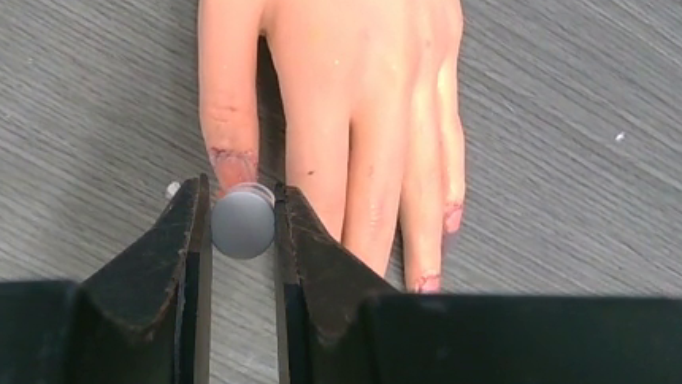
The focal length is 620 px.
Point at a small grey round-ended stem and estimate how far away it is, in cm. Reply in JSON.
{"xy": [245, 215], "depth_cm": 13.5}
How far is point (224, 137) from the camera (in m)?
0.181
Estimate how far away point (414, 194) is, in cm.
19.6
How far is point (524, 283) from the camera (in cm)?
22.7
